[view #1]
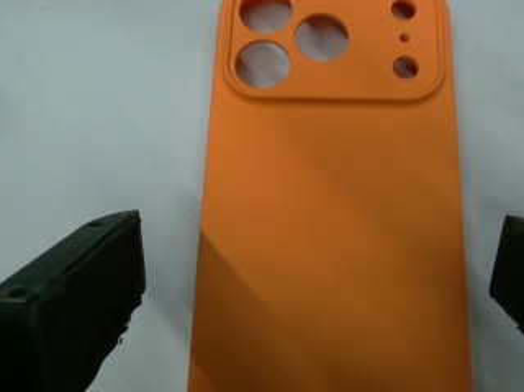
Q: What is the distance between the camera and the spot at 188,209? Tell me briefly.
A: The spot at 188,209 sits about 0.117 m away.
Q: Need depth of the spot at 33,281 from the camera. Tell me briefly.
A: It's about 0.059 m away.
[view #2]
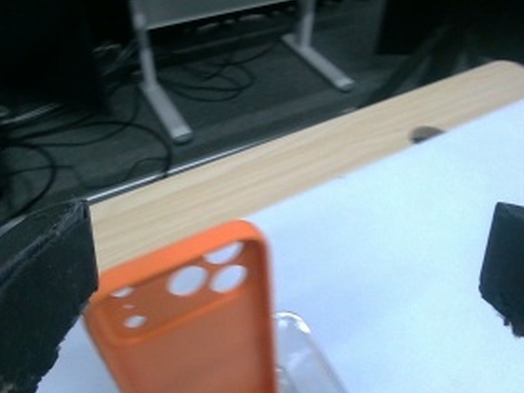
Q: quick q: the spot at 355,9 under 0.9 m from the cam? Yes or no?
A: no
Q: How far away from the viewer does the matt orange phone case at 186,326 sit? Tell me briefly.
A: 0.182 m from the camera.
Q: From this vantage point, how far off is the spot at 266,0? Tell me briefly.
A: About 1.688 m from the camera.
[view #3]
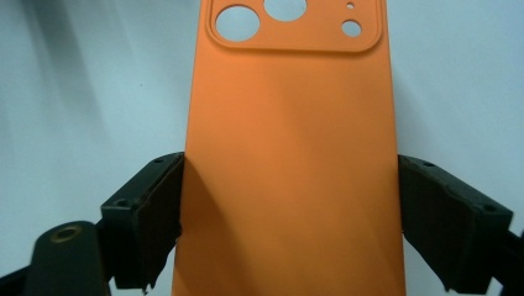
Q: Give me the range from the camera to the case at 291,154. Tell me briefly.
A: 0.082 m from the camera.
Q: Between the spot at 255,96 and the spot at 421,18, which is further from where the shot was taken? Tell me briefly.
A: Probably the spot at 421,18.
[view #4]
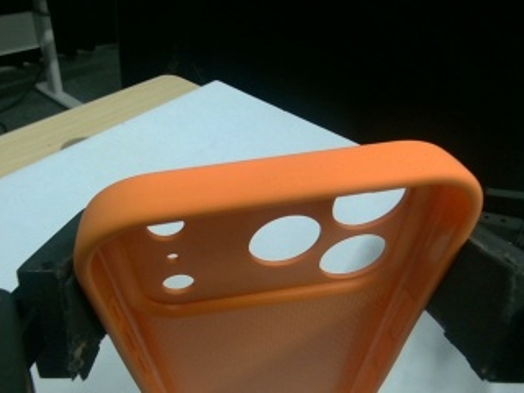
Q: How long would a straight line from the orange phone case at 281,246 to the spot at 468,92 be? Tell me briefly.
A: About 0.636 m apart.
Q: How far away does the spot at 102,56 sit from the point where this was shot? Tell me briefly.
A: 2.126 m from the camera.
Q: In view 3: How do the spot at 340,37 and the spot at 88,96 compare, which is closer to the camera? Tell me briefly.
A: Closer: the spot at 340,37
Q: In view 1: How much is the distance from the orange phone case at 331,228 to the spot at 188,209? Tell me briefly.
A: The distance is about 0.047 m.
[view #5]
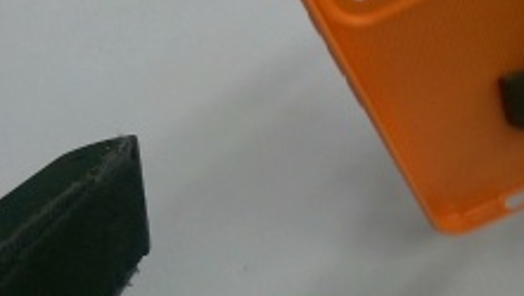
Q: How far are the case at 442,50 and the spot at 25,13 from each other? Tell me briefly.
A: Around 0.265 m.
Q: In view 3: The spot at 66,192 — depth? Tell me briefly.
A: 0.164 m or so.
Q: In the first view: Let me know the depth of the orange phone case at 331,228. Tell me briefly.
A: Depth: 0.098 m.
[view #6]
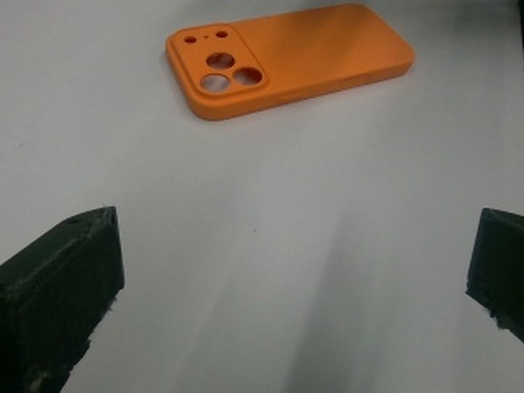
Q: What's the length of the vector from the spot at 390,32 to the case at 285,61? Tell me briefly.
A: Straight line: 0.085 m.
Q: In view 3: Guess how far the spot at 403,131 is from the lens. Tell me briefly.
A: Approximately 0.167 m.
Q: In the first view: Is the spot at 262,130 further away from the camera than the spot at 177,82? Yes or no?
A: no
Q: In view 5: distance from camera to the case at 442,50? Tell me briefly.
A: The depth is 0.155 m.
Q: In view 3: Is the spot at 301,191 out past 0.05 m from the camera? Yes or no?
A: yes
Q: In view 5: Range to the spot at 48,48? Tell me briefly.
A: Its depth is about 0.308 m.
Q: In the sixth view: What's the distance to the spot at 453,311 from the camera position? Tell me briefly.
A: The depth is 0.146 m.
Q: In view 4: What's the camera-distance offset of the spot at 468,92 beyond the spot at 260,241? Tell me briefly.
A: Roughly 0.421 m farther from the camera.
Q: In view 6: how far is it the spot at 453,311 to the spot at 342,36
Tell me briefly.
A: Just about 0.178 m.
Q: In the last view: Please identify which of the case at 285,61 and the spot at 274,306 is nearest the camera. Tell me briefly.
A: That would be the spot at 274,306.
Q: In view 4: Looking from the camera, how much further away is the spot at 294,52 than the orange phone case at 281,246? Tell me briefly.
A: It's 0.668 m deeper.
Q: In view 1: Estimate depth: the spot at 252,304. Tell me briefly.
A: It's 0.097 m away.
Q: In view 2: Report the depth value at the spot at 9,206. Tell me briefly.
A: 1.236 m from the camera.
